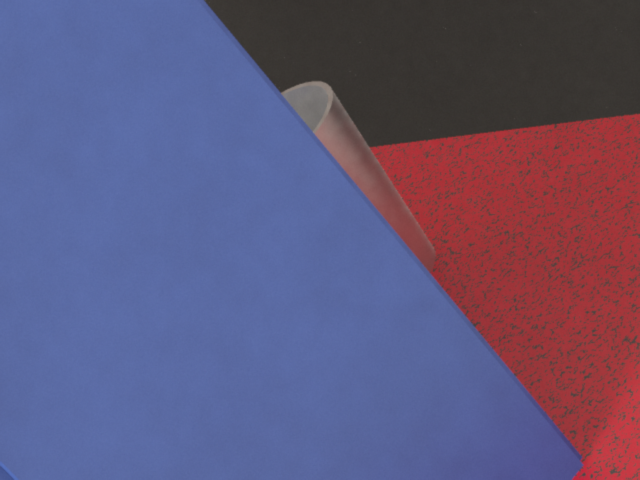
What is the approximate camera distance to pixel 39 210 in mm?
887

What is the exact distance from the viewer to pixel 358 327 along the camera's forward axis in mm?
967

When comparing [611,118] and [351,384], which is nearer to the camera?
[351,384]

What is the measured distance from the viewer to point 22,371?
89.0cm

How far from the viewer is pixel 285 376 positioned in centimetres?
95.1

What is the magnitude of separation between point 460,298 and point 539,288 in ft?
0.178

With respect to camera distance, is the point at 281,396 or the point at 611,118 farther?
the point at 611,118

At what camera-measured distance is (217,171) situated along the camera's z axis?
925mm

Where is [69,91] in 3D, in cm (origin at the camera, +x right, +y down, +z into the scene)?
(-9.5, -5.6, 88.8)

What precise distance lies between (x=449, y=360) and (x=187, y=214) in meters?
0.142

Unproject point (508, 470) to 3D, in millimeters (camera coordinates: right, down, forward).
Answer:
(81, 99, 1014)

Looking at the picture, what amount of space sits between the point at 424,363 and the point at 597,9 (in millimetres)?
723

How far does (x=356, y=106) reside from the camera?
1.921m

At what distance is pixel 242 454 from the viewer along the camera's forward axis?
37.17 inches

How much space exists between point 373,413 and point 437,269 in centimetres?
27.2

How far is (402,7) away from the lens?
5.845ft

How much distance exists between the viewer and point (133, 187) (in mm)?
906

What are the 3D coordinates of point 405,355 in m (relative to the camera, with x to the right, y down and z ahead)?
(0.036, 0.048, 0.980)

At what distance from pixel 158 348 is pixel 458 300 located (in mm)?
313
